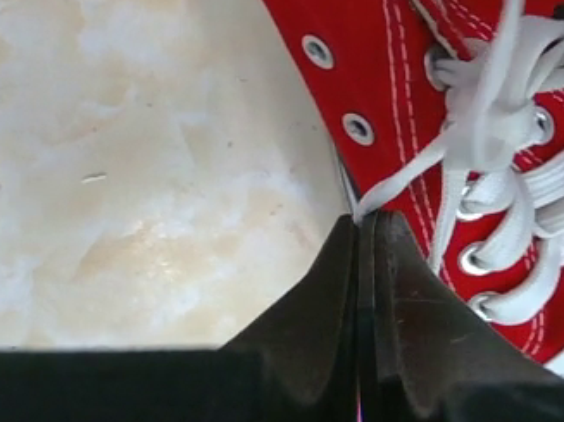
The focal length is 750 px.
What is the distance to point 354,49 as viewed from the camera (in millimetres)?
140

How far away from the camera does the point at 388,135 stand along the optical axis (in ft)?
0.49

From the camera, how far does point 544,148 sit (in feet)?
0.57

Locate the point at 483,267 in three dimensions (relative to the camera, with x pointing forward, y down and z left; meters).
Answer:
(0.166, 0.013, -0.046)

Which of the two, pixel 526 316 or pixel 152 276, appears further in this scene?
pixel 152 276

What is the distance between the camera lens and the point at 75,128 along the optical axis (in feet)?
0.61

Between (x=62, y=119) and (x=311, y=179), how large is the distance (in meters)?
0.07

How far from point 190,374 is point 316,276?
0.244ft

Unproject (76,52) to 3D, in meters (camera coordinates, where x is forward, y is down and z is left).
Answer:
(0.179, -0.038, 0.048)

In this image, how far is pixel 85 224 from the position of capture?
0.640ft

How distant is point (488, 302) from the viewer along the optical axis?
0.17 m

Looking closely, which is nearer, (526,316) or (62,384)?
(62,384)

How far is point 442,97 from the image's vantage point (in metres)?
0.15

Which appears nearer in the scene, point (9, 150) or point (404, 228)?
point (404, 228)

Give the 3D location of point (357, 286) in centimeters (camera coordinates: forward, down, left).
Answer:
(11.0, 1.1, -1.1)

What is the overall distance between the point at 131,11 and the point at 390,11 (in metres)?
0.07

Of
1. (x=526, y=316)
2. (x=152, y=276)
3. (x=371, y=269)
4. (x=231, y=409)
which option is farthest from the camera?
(x=152, y=276)

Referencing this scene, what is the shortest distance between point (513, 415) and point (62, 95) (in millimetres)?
165

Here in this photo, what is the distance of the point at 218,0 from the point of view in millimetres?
181

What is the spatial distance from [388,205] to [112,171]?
0.243 ft

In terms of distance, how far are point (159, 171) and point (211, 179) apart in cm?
1.3

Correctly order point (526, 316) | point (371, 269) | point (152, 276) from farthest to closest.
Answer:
point (152, 276)
point (526, 316)
point (371, 269)

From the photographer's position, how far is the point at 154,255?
0.663 ft
